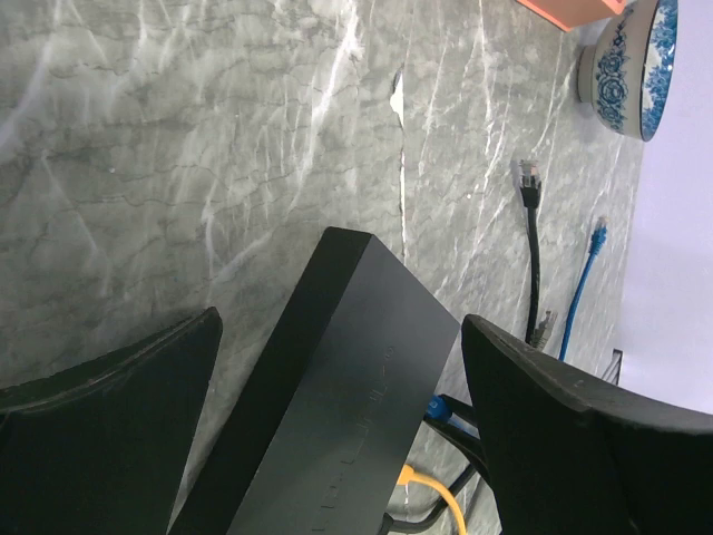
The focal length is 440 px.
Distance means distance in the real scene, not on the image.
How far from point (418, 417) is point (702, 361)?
722 mm

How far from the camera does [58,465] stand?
0.070 meters

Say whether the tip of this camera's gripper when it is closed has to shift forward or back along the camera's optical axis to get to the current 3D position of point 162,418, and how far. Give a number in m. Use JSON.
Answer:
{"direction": "back", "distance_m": 0.042}

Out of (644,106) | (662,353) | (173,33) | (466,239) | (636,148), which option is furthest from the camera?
(662,353)

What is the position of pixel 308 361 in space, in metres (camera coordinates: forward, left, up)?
(0.157, 0.017, -0.033)

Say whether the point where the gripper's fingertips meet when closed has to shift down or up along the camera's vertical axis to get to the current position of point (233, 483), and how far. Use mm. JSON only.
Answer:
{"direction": "down", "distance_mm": 56}

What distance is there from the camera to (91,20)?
0.367 ft

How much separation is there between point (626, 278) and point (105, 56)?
0.826 m

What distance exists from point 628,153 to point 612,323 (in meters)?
0.271

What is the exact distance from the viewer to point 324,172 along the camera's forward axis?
181mm

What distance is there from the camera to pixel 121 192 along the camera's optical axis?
0.408ft

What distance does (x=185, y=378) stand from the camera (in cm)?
12.2

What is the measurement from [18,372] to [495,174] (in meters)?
0.274

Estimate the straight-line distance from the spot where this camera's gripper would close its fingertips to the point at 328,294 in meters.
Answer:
0.020

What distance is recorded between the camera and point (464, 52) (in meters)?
0.241

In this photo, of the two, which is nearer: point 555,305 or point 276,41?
point 276,41

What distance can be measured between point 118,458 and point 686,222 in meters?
0.814

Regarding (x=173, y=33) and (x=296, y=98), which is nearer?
(x=173, y=33)

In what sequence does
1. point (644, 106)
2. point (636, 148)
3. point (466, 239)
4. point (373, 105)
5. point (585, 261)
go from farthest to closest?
point (636, 148) > point (585, 261) > point (644, 106) > point (466, 239) > point (373, 105)

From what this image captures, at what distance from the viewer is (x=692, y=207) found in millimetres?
657

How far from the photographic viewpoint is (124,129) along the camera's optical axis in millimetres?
122

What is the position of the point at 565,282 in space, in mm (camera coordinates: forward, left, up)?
(458, -222, -13)

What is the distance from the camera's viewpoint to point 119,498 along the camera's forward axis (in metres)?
0.088

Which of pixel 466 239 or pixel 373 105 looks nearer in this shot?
pixel 373 105

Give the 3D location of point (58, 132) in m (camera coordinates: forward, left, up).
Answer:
(0.111, 0.076, 0.035)

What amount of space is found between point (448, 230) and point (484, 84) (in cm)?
9.2

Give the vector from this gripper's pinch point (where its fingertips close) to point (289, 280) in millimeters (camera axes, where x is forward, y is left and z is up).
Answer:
(28, 21, 14)
